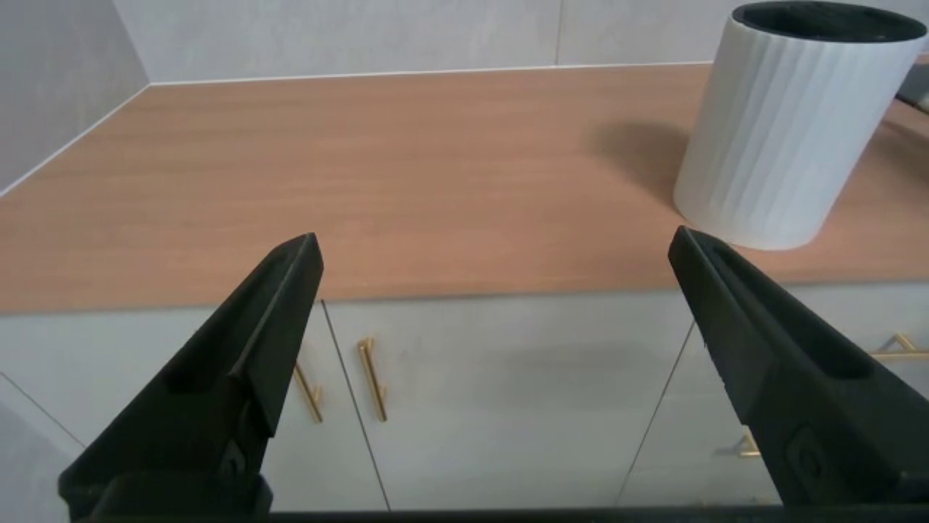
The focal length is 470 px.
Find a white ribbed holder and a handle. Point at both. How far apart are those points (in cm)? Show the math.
White ribbed holder: at (799, 96), depth ~ 39.3 cm
Handle: at (366, 346), depth ~ 51.0 cm
Difference across the image ~ 45.2 cm
Depth difference = 51.0 - 39.3 = 11.7 cm
Total distance = sqrt(difference across the image**2 + depth difference**2) = sqrt(45.2**2 + 11.7**2) = 46.7 cm
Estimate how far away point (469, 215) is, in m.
0.54
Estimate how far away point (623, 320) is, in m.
0.52
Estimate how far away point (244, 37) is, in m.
0.87
